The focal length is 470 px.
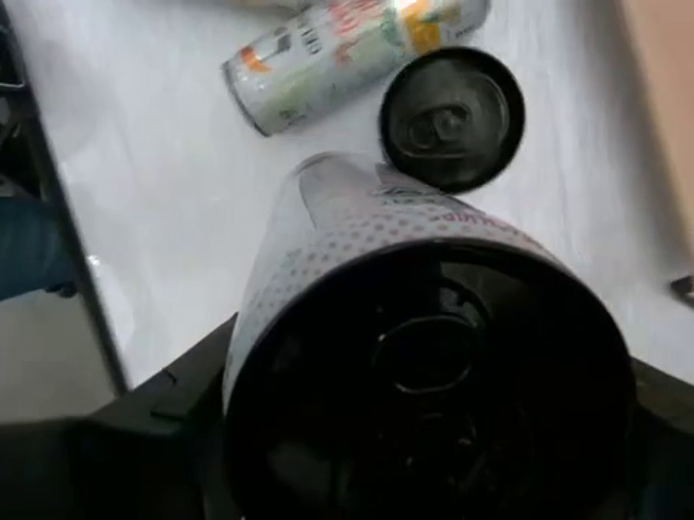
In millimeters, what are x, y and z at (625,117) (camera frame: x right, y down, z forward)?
(182, -93, 307)

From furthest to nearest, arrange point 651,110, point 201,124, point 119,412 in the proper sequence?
point 201,124, point 651,110, point 119,412

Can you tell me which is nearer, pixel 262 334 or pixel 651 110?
pixel 262 334

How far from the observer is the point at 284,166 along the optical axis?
0.34m

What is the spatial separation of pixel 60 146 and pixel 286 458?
38.0 cm

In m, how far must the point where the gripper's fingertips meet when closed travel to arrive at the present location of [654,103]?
0.25

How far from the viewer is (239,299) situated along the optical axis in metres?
0.37

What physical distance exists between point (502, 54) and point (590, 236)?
0.14 metres

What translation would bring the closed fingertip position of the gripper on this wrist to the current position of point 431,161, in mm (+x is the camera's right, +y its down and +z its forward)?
(23, -56, 71)

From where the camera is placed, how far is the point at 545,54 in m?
0.30

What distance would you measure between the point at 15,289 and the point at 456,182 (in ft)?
2.48

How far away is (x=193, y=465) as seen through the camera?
62 millimetres

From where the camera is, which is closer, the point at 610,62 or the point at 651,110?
the point at 651,110

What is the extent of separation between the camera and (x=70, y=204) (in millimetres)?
373

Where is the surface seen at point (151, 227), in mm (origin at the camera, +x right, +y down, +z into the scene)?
(-155, -26, 370)

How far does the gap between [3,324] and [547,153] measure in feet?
4.80

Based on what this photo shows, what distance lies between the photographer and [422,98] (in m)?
0.17

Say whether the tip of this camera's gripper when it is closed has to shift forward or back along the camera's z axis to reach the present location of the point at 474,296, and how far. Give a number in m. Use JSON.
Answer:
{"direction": "back", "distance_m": 0.038}

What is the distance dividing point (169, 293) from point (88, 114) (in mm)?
150

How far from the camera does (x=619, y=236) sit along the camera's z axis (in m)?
0.33

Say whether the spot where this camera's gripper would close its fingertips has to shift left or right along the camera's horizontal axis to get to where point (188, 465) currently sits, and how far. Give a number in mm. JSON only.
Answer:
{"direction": "left", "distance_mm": 30}

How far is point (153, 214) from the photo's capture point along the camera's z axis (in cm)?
36.7

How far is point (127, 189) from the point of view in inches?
14.34

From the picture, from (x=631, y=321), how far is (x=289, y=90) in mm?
284

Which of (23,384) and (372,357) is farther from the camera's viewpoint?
(23,384)

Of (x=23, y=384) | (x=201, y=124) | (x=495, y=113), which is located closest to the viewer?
(x=495, y=113)

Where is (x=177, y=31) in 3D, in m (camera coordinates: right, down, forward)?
(-0.121, -0.163, 0.331)
